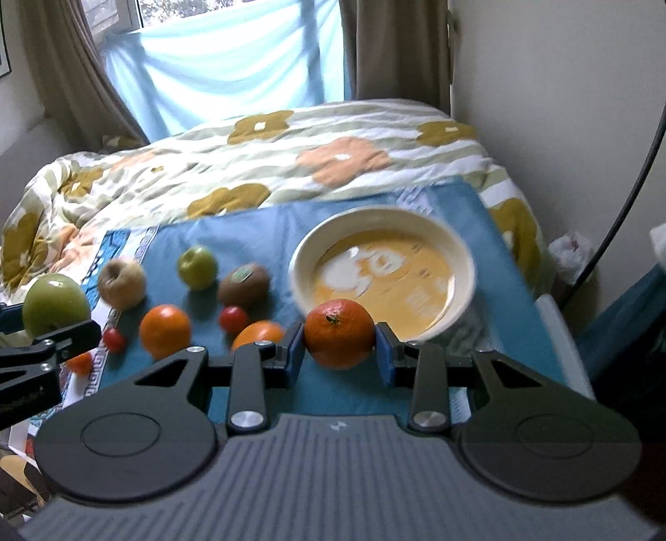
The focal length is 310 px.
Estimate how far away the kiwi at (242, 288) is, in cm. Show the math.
Physical span ≈ 4.9 cm
Edges: (240, 306), (247, 264)
Span in the image = √((247 - 240)² + (306 - 264)²) = 43 px
Distance from the camera = focal length · physical span / span in the image = 310 · 4.9 / 43 = 35.3 cm
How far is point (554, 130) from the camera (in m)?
0.714
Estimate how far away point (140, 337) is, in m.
0.282
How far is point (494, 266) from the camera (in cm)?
34.6
